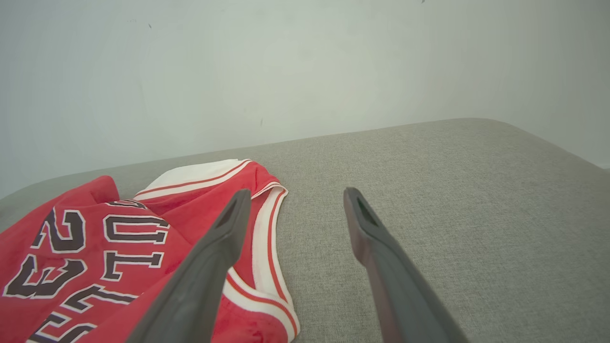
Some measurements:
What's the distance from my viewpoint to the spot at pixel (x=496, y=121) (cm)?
41.4 centimetres

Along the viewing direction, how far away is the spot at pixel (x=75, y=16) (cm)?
47.5 centimetres

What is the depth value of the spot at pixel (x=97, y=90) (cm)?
55.4 centimetres

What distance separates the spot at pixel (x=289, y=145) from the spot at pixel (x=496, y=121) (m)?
0.377 metres

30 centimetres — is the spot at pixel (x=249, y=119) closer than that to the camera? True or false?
false

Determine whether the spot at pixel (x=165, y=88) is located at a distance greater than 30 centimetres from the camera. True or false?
true

